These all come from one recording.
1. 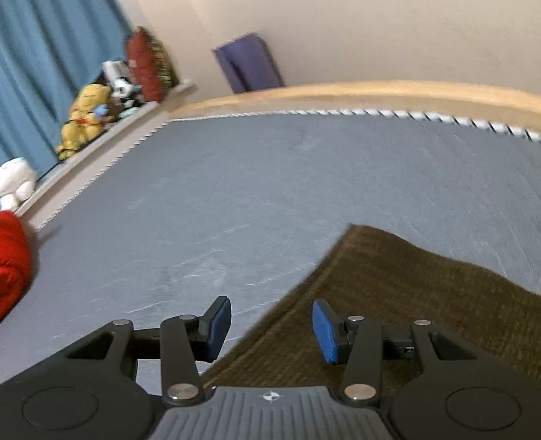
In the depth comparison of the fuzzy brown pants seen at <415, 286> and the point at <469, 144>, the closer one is the fuzzy brown pants seen at <415, 286>.
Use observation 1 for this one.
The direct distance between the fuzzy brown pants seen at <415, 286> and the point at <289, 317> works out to 11.8 cm.
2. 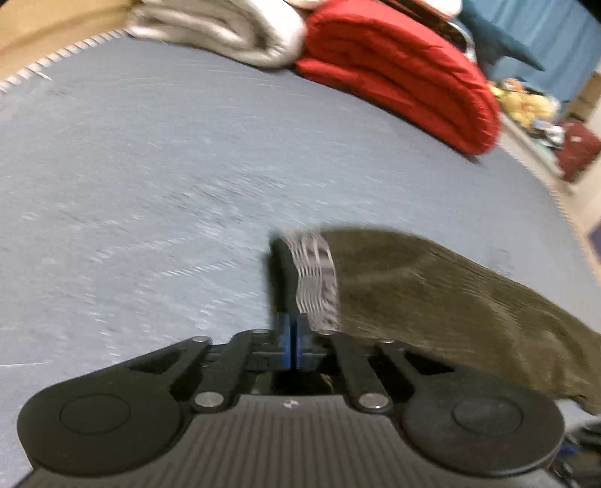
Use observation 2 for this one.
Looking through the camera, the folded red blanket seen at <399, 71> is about 54.7 cm away.
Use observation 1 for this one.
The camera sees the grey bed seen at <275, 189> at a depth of 45.0 cm.
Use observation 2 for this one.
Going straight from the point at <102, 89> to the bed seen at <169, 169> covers 30.8 cm.
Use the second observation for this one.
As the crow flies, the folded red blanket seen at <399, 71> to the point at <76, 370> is 78.8 cm.
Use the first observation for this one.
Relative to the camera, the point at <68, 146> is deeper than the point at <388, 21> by 57.1 cm.
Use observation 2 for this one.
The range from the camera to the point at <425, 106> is 60.1 cm.
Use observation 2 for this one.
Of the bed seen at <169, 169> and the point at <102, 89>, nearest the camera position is the bed seen at <169, 169>.
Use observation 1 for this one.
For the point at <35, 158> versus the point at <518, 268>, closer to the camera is the point at <518, 268>.
